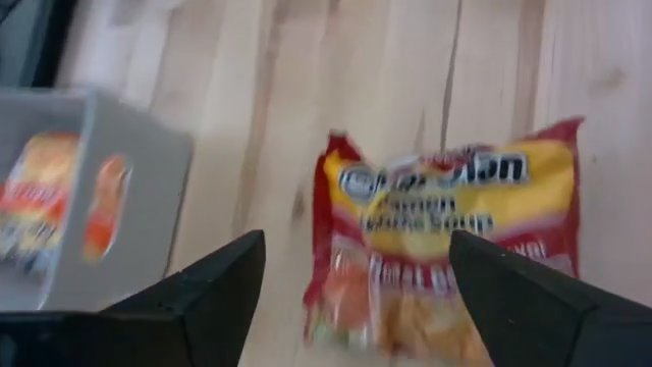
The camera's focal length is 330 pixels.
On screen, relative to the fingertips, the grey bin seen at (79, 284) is lower.
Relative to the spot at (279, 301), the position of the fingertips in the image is higher.
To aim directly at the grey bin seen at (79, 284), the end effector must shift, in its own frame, down.
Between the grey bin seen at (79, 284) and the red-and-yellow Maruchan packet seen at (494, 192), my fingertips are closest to the red-and-yellow Maruchan packet.
